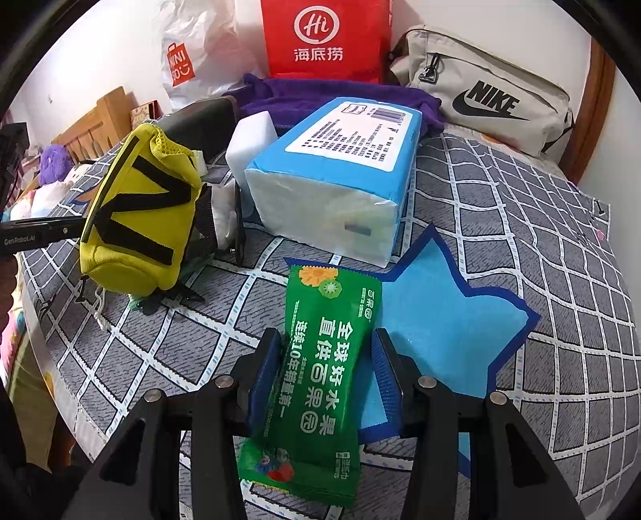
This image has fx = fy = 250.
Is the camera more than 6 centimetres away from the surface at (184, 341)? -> yes
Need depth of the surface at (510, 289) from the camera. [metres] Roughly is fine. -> roughly 0.12 metres
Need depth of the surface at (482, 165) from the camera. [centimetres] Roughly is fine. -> roughly 22 centimetres
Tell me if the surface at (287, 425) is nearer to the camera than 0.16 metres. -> yes
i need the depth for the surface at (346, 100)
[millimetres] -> roughly 193 millimetres
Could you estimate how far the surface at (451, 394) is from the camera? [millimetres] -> roughly 64 millimetres
